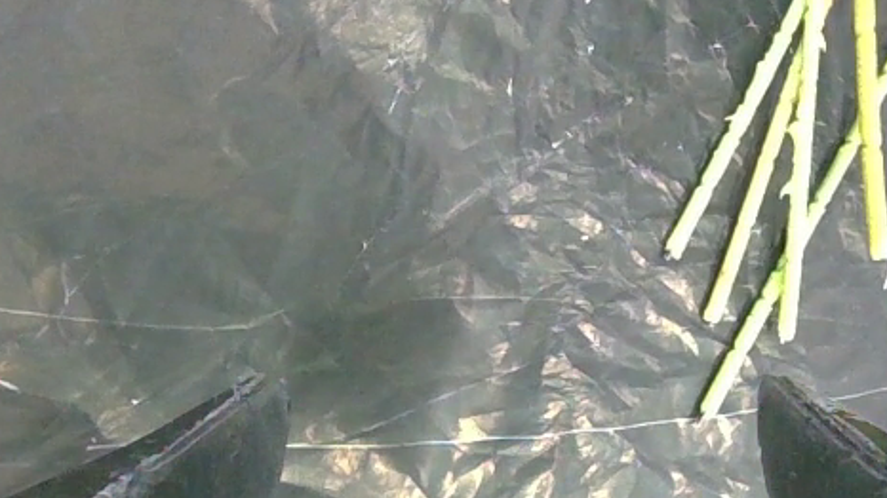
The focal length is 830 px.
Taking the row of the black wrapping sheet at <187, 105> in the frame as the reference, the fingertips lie below it.
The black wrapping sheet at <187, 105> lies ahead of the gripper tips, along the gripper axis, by 77 mm.
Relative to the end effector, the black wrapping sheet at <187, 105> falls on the left.
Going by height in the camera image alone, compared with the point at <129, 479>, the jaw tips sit higher.
